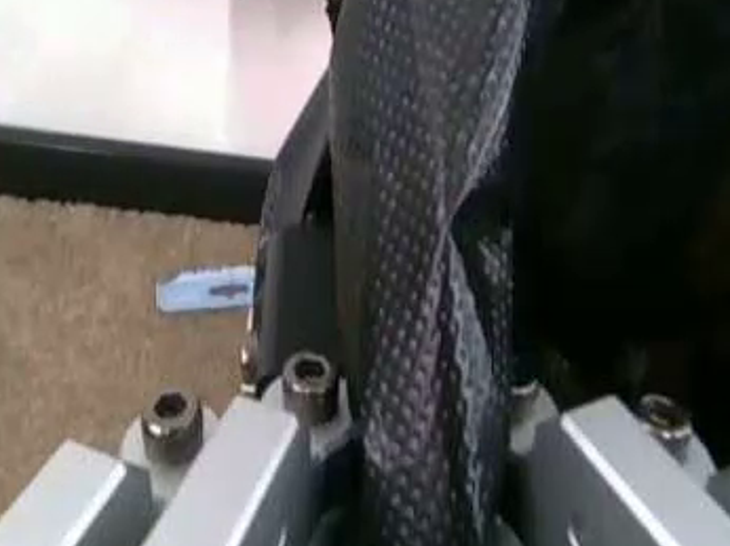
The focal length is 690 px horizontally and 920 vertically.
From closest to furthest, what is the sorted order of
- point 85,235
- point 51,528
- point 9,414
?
point 51,528 → point 9,414 → point 85,235

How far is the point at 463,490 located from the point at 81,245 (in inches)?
18.43

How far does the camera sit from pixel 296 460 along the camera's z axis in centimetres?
8.4

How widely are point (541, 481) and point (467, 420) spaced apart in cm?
1.3

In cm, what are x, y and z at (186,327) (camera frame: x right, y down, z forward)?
(-13.1, 3.0, 49.8)

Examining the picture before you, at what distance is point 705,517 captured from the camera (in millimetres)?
74

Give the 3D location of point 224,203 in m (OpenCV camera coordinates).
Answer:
(-0.111, -0.041, 0.535)

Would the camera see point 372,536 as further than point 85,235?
No

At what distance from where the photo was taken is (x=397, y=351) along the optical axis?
88 millimetres

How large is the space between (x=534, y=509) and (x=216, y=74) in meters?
0.407

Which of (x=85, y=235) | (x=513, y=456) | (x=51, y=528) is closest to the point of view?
(x=51, y=528)

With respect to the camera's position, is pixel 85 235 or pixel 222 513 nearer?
pixel 222 513

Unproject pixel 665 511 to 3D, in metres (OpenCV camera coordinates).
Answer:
(0.031, 0.018, 0.075)

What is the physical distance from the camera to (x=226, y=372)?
0.493 m

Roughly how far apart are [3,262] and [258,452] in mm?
462

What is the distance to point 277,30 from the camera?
1.458 feet

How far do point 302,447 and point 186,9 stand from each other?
1.252 feet

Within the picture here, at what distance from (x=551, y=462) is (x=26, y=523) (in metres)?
0.062

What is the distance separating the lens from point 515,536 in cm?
9.8

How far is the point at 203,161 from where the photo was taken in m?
0.508

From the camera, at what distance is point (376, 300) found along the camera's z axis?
0.090 m

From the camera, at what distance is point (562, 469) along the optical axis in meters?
0.087
